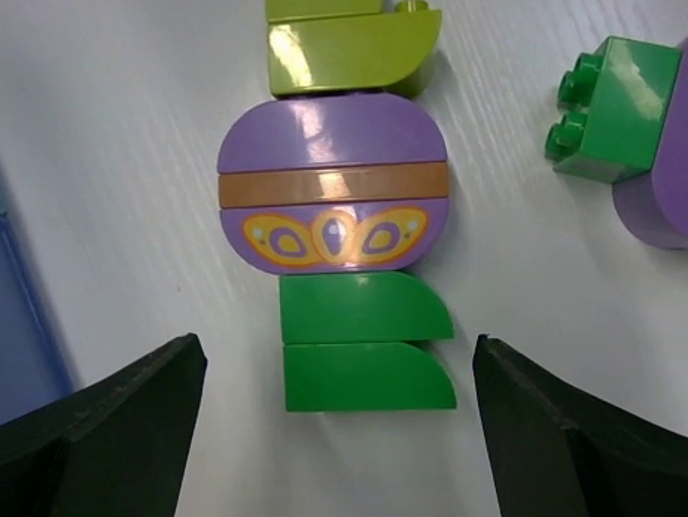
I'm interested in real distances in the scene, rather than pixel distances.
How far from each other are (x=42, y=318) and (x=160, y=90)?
0.289 ft

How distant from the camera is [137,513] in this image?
10.9 centimetres

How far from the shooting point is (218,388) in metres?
0.196

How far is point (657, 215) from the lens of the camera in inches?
6.00

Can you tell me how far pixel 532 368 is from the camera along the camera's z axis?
0.120 metres

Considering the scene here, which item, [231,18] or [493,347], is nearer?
[493,347]

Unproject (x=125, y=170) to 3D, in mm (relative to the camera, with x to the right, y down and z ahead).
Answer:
(-73, -29, 200)

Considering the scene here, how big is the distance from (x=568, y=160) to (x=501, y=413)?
0.078 m

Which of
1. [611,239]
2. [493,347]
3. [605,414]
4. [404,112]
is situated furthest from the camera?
[611,239]

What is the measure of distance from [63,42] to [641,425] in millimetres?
207

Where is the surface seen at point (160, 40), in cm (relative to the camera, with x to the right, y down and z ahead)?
(-6.1, -7.2, 19.8)

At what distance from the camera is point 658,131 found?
149mm

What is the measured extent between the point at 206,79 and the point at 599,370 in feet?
0.518

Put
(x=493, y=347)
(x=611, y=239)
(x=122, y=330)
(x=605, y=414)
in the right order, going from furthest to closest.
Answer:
1. (x=122, y=330)
2. (x=611, y=239)
3. (x=493, y=347)
4. (x=605, y=414)

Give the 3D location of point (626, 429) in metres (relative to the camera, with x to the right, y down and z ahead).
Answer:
(0.042, 0.026, 0.085)

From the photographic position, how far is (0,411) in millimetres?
170

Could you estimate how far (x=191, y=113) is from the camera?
0.196 m

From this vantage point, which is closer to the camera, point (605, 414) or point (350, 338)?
point (605, 414)

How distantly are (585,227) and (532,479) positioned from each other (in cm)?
10.1

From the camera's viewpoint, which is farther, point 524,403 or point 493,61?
point 493,61

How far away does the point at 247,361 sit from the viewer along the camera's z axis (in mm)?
195

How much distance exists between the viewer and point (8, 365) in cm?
18.0

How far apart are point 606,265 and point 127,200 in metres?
0.158
